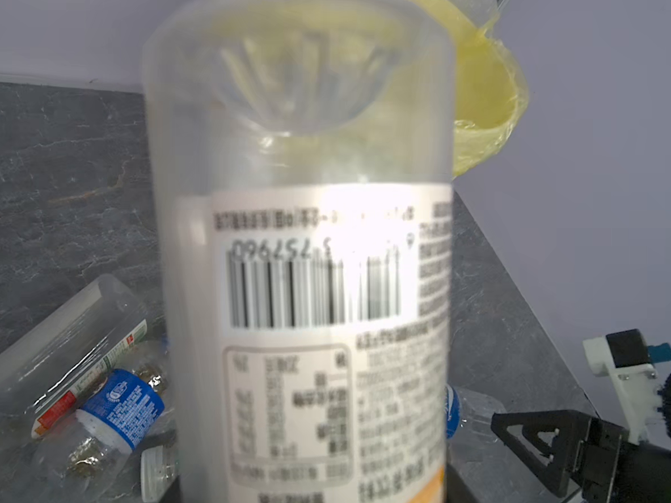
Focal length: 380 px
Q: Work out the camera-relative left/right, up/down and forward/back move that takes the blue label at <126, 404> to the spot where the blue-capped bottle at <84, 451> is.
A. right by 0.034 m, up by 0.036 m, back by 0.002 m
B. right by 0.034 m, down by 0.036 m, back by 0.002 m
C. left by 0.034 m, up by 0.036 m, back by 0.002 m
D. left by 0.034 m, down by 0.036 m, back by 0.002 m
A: D
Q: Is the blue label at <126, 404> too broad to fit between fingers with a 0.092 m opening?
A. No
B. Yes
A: A
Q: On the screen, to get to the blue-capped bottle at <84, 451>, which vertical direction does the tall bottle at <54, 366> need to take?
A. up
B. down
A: B
